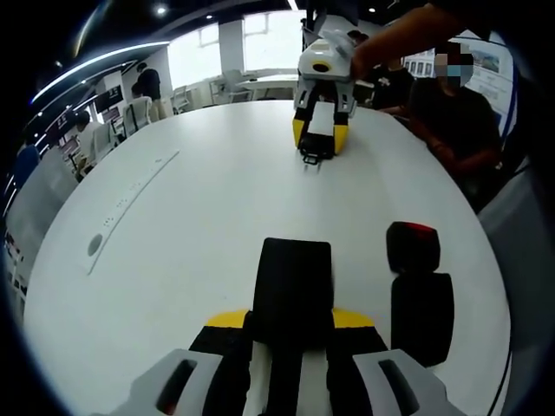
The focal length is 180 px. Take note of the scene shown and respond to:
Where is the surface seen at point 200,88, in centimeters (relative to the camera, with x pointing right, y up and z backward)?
(-217.5, 338.2, -339.4)

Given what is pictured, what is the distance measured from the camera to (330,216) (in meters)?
0.191

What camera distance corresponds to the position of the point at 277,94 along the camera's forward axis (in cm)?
203.9

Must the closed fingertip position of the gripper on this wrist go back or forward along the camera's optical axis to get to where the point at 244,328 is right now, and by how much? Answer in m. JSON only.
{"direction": "back", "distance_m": 0.036}

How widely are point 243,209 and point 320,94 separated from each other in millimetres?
242

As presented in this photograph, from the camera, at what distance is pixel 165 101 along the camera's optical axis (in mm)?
2382

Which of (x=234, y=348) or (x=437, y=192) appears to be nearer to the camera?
(x=234, y=348)

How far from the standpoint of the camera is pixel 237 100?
1.896 meters

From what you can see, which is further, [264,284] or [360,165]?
[360,165]

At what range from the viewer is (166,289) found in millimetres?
136

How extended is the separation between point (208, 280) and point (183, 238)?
62mm

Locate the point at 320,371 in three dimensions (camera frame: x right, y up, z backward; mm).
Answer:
(24, -105, -96)

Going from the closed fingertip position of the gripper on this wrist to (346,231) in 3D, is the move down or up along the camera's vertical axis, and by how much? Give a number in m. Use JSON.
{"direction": "up", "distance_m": 0.048}

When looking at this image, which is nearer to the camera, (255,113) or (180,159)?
(180,159)

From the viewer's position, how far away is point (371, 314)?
0.399 feet

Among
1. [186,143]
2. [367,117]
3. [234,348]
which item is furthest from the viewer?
[367,117]

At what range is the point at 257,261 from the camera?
6.23 inches

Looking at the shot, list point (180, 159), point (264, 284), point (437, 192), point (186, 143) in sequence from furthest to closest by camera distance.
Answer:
point (186, 143), point (180, 159), point (437, 192), point (264, 284)

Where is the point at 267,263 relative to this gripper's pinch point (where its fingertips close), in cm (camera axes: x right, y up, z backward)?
(-1.6, 3.1, -0.1)

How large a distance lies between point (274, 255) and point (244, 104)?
67.9 cm

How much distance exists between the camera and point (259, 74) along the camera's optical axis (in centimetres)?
309.6

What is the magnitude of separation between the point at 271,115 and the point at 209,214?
376 mm

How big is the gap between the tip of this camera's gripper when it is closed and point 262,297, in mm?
25

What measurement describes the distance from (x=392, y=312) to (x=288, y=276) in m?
0.086

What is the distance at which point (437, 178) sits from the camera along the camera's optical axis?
24.8 centimetres

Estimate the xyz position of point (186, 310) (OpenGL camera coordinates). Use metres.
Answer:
(-0.084, -0.075, -0.125)

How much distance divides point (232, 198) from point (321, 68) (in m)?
0.230
